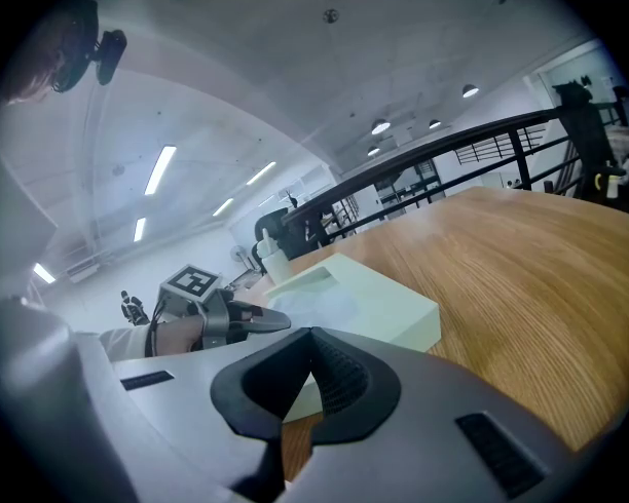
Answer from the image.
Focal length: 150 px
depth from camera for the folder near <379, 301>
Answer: 0.169 metres
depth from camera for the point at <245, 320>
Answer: 0.190 metres
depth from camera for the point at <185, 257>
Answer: 4.506 metres
